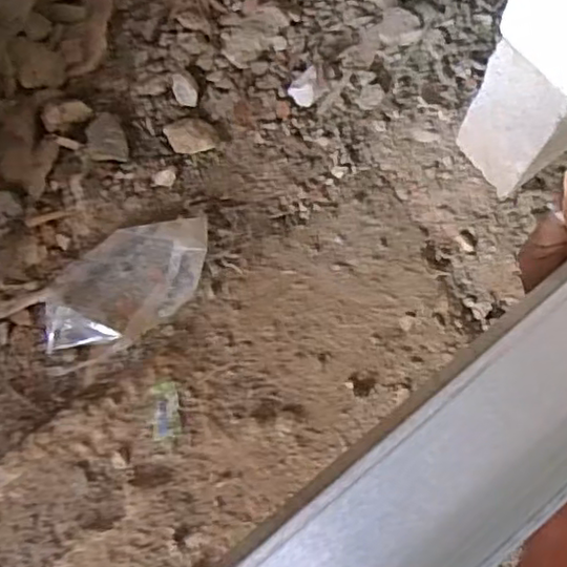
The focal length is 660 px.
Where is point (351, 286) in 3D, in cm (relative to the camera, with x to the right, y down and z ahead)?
(6.3, 0.2, 61.0)

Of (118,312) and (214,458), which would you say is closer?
(214,458)

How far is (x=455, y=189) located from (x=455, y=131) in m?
0.054

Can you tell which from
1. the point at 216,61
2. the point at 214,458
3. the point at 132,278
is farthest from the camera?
the point at 216,61

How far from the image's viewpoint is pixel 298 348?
0.606 m

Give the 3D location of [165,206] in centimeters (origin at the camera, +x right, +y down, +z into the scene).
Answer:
(-11.7, -7.7, 66.0)

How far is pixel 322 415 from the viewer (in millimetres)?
587

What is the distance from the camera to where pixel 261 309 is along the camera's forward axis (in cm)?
62.1

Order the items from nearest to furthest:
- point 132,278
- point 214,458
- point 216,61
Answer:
1. point 214,458
2. point 132,278
3. point 216,61

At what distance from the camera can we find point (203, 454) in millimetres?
584

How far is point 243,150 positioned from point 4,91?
0.902 ft

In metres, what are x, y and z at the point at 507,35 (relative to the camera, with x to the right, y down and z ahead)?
(0.156, -0.173, 0.443)

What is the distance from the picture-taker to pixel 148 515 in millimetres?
573

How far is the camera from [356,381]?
0.591 metres

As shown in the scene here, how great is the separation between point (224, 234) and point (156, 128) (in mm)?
144

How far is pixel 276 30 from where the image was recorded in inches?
27.49

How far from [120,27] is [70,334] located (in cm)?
35.6

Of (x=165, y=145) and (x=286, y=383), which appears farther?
(x=165, y=145)

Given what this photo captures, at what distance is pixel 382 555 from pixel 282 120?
45.6 centimetres

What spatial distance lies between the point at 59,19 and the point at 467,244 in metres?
0.519

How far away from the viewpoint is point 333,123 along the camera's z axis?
652 mm

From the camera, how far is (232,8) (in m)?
0.724
